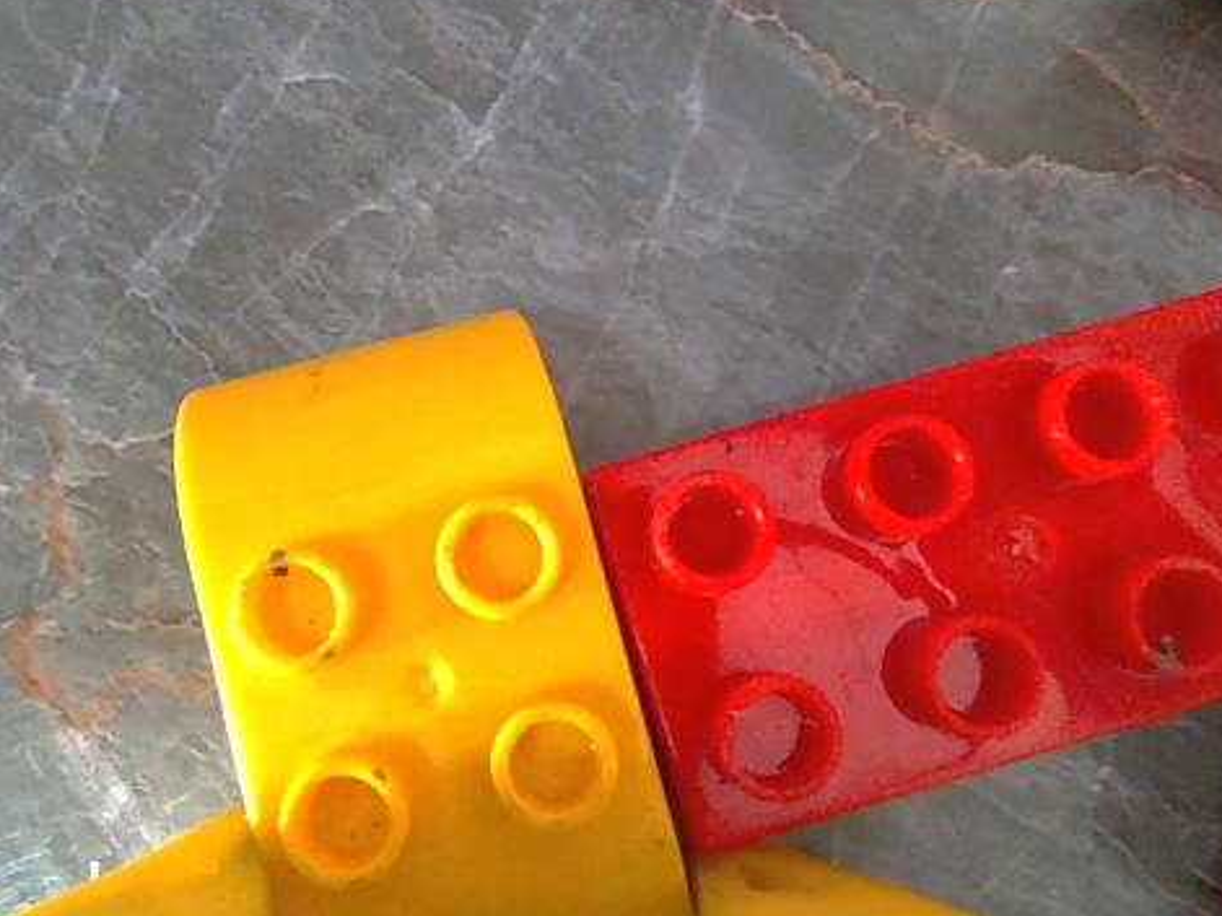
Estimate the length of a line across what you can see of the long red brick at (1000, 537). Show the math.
Real size ≈ 3.1 cm
Edge pixels: (950, 369), (1062, 745)
Size in the image = sqrt((1062 - 950)^2 + (745 - 369)^2) = 392 px
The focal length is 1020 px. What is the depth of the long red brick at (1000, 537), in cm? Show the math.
Depth = focal length * real size / size in the image = 1020 * 3.1 / 392 = 8.1 cm
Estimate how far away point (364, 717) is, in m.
0.078
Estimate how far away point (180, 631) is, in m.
0.099
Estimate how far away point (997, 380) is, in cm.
8.2
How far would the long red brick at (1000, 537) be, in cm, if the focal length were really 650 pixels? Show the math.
Depth = focal length * real size / size in the image = 650 * 3.1 / 392 = 5.1 cm
